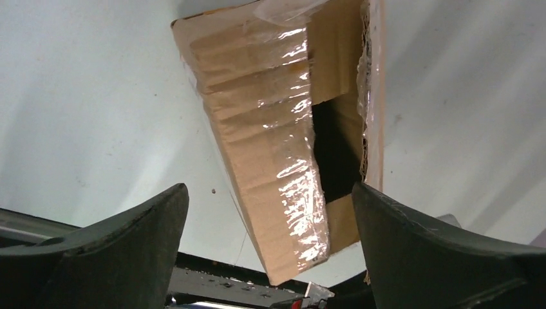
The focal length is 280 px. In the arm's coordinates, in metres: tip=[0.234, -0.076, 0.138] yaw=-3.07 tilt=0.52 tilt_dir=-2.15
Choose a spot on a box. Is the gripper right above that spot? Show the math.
Box: at (275, 72)
Spot straight below the gripper: (263, 177)
Offset right in the picture ≈ 0.008 m
Offset up in the picture ≈ 0.058 m
Picture right, in the arm's axes = (cos(yaw), sin(yaw)) = (cos(-3.07), sin(-3.07)) = (-0.997, -0.072)
Picture up, in the arm's axes = (-sin(yaw), cos(yaw)) = (0.072, -0.997)
Move = offset right · picture right + offset up · picture up = 0.008 · (-0.997, -0.072) + 0.058 · (0.072, -0.997) = (-0.004, -0.058) m
Target = tip + move = (0.234, -0.076) + (-0.004, -0.058) = (0.230, -0.134) m
Distance to move = √((-0.004)² + (-0.058)²) = 0.058 m
Lined up (within 0.02 m)? 0.058 ≥ 0.02, so no
